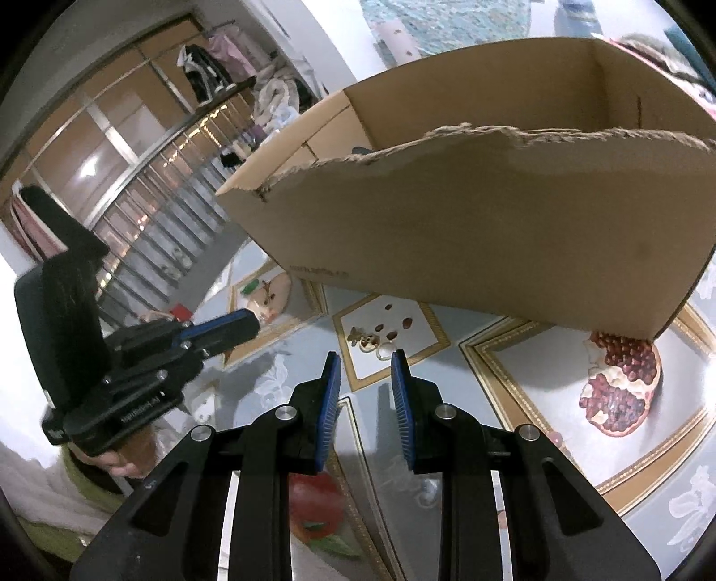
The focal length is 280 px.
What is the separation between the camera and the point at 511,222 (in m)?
0.08

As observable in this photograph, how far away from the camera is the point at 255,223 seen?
0.604 ft

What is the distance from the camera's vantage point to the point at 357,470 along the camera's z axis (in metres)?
0.13

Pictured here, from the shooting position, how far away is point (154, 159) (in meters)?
1.61

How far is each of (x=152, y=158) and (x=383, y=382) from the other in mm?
2591

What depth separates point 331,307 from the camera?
0.21 metres

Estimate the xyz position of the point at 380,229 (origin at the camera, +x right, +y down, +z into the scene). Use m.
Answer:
(0.007, -0.030, 0.123)

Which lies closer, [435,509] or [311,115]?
[435,509]

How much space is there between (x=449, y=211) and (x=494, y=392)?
90mm

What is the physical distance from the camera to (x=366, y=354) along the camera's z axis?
17.2cm

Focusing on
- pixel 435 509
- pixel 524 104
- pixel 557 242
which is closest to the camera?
pixel 557 242

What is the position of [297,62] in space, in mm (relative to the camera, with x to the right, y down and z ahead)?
(-469, -1609, 1364)

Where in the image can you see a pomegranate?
(622,389)

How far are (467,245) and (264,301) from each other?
0.22 m

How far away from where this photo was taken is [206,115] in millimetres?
1819

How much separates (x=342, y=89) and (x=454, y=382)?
329 mm

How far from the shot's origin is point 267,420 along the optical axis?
7.1 centimetres

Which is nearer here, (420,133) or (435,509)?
(435,509)
